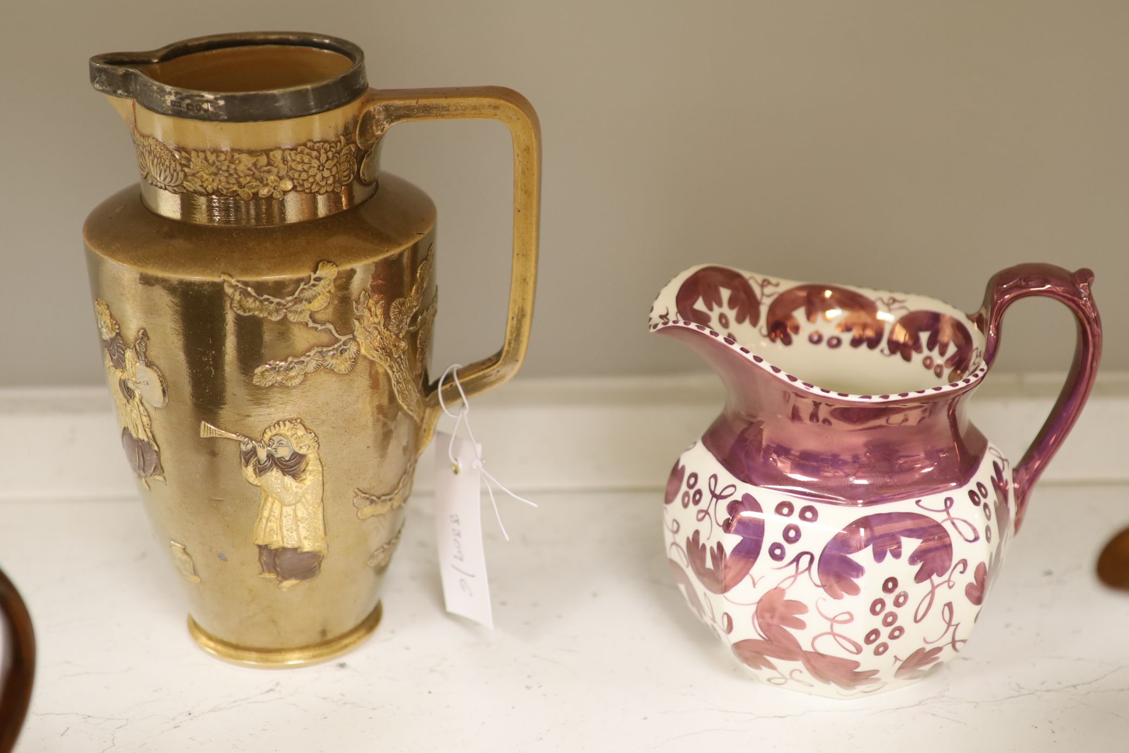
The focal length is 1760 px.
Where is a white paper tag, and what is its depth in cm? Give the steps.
Position in the image: (462, 529)
Edge pixels: (454, 437), (471, 619)
Apparent span = √((471 - 454)² + (619 - 437)²) = 183 px
Real span ≈ 6.7 cm
Depth = focal length · real span / apparent span = 1760 · 6.7 / 183 = 64.4 cm
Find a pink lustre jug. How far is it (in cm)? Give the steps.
Position in the image: (850, 470)
Edge pixels: (779, 682), (908, 296)
Apparent span = √((908 - 779)² + (682 - 296)²) = 407 px
Real span ≈ 13.6 cm
Depth = focal length · real span / apparent span = 1760 · 13.6 / 407 = 58.8 cm
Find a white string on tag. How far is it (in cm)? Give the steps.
Position in the image: (475, 447)
Edge pixels: (449, 365), (508, 539)
Apparent span = √((508 - 449)² + (539 - 365)²) = 184 px
Real span ≈ 6.7 cm
Depth = focal length · real span / apparent span = 1760 · 6.7 / 184 = 64.1 cm
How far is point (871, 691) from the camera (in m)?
0.611
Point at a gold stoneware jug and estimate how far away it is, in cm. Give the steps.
Position in the image: (283, 323)
Edge pixels: (278, 33), (283, 661)
Apparent span = √((283 - 278)² + (661 - 33)²) = 628 px
Real span ≈ 20.6 cm
Depth = focal length · real span / apparent span = 1760 · 20.6 / 628 = 57.7 cm
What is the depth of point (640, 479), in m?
0.753
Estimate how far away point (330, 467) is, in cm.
59.1
